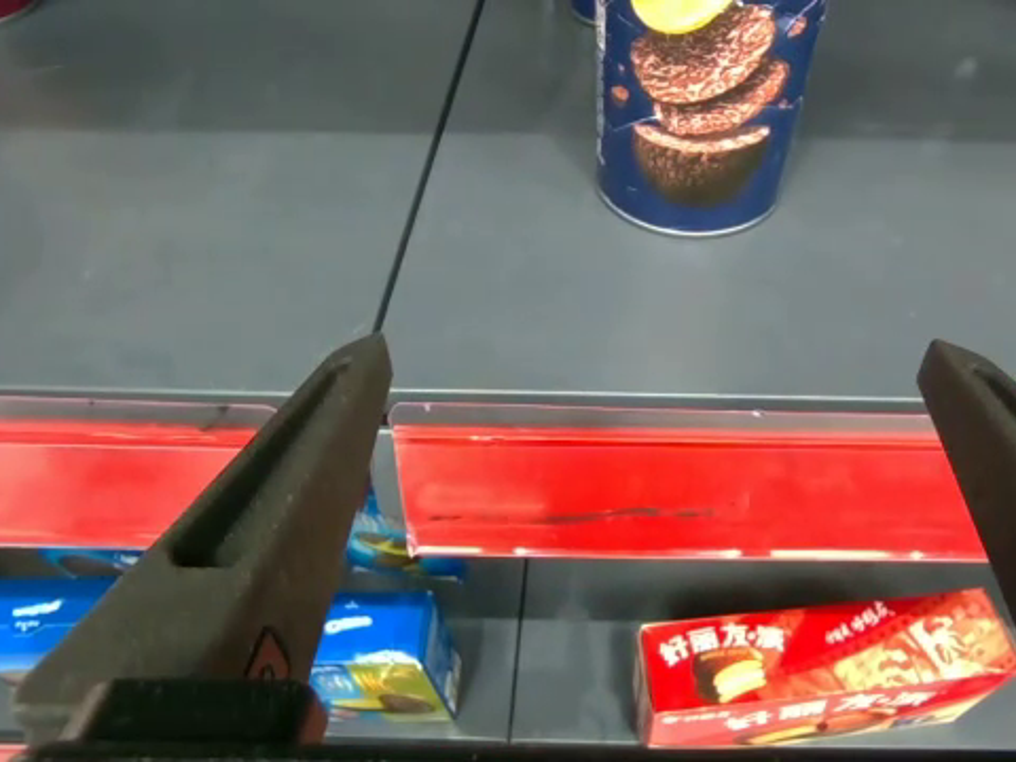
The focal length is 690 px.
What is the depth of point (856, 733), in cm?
47.9
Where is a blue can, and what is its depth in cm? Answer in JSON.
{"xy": [701, 70], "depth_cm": 19.2}
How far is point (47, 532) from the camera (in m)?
0.216
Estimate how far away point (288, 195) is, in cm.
24.8
